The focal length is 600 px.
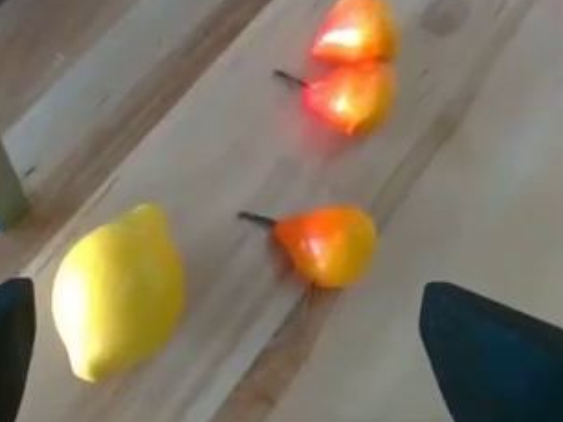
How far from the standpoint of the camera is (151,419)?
0.680ft

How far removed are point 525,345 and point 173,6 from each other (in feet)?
0.71

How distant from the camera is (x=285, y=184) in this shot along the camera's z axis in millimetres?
246

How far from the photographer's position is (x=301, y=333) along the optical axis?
0.23m

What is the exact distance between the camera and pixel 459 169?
270 millimetres

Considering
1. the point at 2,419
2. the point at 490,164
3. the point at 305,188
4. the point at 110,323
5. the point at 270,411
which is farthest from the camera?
the point at 490,164

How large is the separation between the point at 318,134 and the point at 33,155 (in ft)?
0.39

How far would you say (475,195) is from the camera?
269 mm

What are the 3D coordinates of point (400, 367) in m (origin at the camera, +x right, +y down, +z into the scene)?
(0.044, 0.060, 0.239)

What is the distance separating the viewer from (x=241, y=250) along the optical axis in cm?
23.4

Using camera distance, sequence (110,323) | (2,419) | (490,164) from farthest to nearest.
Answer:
(490,164), (110,323), (2,419)

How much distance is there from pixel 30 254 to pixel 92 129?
0.06 metres

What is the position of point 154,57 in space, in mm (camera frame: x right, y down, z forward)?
(-54, -65, 246)

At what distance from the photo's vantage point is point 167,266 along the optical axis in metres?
0.19

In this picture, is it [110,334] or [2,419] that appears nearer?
[2,419]

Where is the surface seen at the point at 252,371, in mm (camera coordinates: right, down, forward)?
(-12, 59, 222)

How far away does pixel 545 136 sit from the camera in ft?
0.94

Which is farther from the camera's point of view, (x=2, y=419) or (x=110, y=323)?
(x=110, y=323)

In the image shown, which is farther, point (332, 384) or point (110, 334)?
point (332, 384)

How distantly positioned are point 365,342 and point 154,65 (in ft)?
0.46

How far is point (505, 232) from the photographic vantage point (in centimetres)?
26.7

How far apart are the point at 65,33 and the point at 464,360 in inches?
8.24
